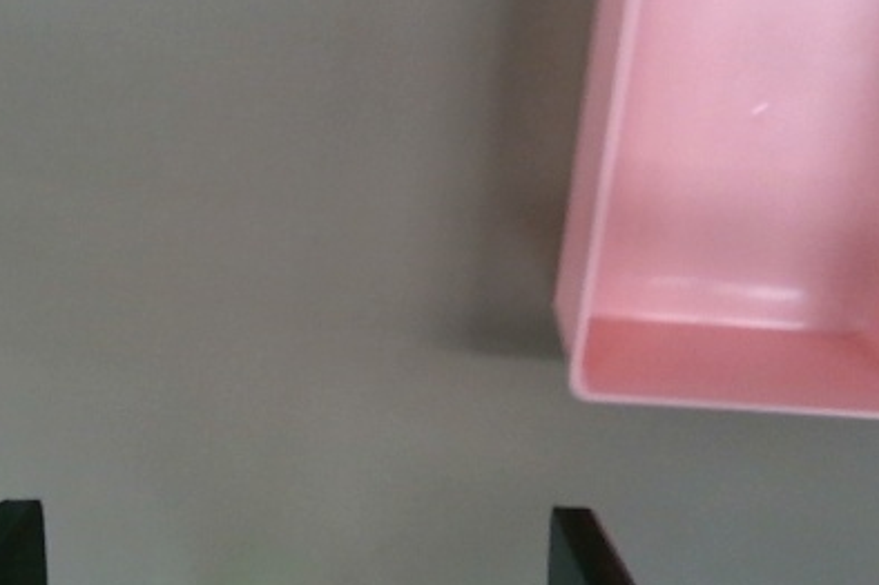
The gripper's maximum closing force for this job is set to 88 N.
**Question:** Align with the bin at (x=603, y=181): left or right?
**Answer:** The bin at (x=603, y=181) is positioned to the gripper's right.

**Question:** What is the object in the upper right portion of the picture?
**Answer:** A pink, open-topped container.

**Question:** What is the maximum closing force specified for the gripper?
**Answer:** 88 N.

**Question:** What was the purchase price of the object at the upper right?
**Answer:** Its purchase price cannot be determined from the photo.

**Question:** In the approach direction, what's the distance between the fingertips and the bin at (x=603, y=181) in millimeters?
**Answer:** The forward distance from the fingertips along the gripper's pointing direction to the bin at (x=603, y=181) is 319 millimeters.

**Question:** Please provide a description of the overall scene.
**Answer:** The photo shows a plain grey surface with a pink, open-topped container partly in view at the upper right. Two dark gripper fingers are visible along the bottom edge. The image is slightly blurry, and a soft shadow falls to the left of the container.

